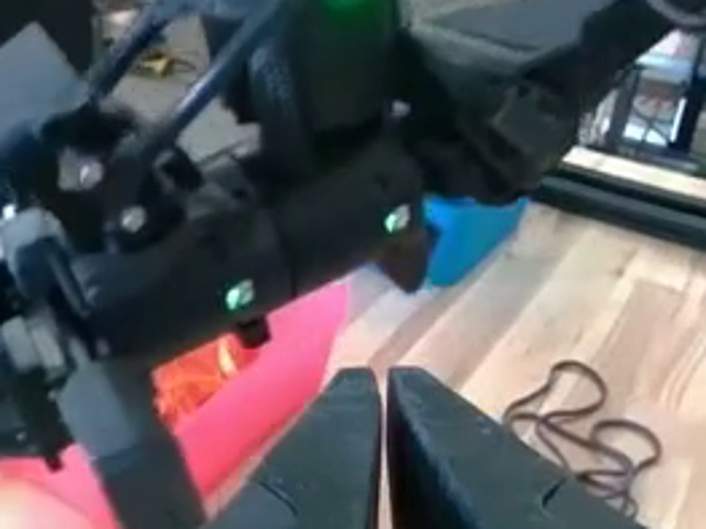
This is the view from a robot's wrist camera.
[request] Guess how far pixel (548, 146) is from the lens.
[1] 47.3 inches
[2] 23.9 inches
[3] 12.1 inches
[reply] 3
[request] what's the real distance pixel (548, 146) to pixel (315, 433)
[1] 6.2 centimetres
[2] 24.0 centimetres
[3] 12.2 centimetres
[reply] 2
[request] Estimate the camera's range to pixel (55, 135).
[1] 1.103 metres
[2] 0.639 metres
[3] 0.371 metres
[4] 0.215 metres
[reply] 4
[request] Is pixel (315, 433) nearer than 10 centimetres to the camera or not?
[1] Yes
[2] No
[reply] 1
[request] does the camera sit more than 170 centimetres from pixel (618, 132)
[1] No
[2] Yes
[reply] 2
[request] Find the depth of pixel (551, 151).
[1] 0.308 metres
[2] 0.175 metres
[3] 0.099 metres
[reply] 1
